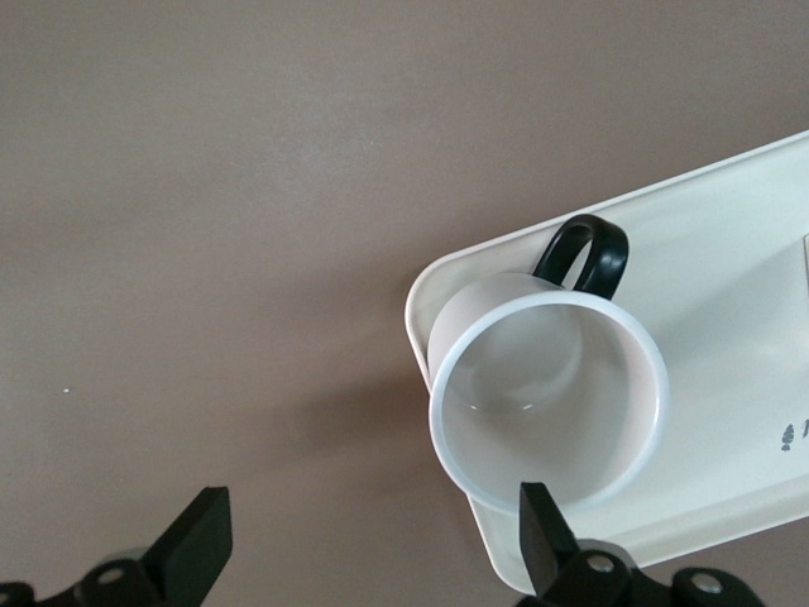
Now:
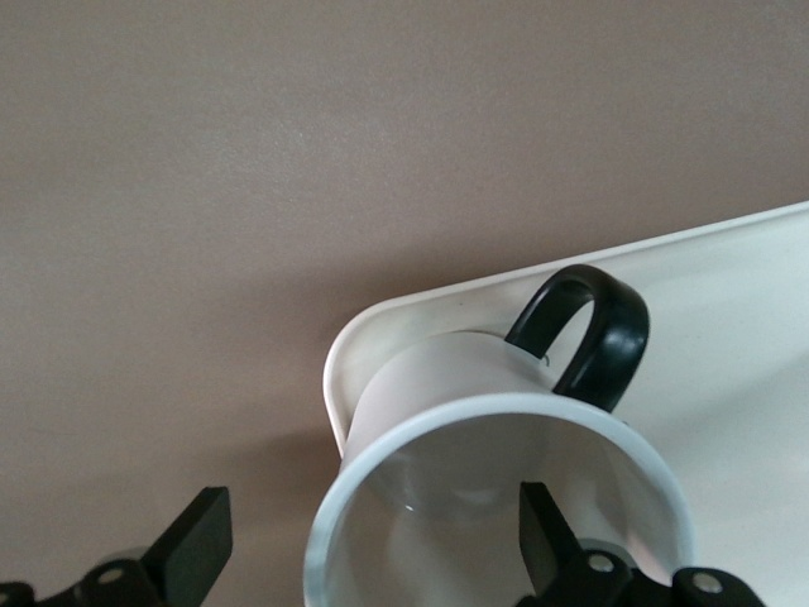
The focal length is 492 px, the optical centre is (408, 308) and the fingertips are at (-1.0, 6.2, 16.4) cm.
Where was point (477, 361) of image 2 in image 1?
[514, 285]
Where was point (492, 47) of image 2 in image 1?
[504, 64]
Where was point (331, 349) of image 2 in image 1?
[409, 294]
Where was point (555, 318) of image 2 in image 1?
[567, 254]
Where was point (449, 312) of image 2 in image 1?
[489, 261]
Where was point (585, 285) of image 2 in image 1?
[586, 227]
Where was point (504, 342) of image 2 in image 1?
[532, 276]
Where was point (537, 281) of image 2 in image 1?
[553, 230]
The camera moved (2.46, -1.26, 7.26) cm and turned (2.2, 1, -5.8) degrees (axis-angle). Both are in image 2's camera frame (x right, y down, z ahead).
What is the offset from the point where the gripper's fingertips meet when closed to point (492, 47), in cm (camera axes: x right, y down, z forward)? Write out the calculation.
In image 1: (504, 64)
Lens distortion: small
With the camera's turn undone = (504, 64) rotated by (-2.2, -1, 5.8) degrees = (516, 98)
Shift in y = 98 - 47 = 51 px
Pixels from centre = 98 - 308 = -210 px
Depth = (focal length * move down - pixels from centre * move ahead) / shift = (492 * (-1.26) - (-210) * 7.26) / 51 = (-619.92 - (-1524.6)) / 51 = 904.68 / 51 = 17.7 cm
Right of the camera: about 3.0 cm
Down from the camera: about -9.6 cm
From the fingertips = (right, down, depth) - fingertips = (3.0, -9.6, 17.7) - (-1.0, 6.2, 16.4) = (4.0, -15.8, 1.3) cm
Between the fingers? no
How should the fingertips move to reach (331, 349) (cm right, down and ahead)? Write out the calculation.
In image 1: (409, 294)
Lens distortion: small
With the camera's turn undone = (409, 294) rotated by (-2.2, -1, 5.8) degrees = (401, 313)
Shift in x = 401 - 331 = 70 px
Pixels from centre = 401 - 408 = -7 px
Depth = (focal length * move right - pixels from centre * move ahead) / shift = (492 * 2.46 - (-7) * 7.26) / 70 = (1210.32 - (-50.82)) / 70 = 1261.14 / 70 = 18.0 cm
Right of the camera = (x - centre x) * depth / focal length = (331 - 408) * 18.0 / 492 = -2.8 cm
Down from the camera = (y - centre y) * depth / focal length = (349 - 308) * 18.0 / 492 = 1.5 cm
From the fingertips = (right, down, depth) - fingertips = (-2.8, 1.5, 18.0) - (-1.0, 6.2, 16.4) = (-1.8, -4.7, 1.6) cm
Between the fingers? no
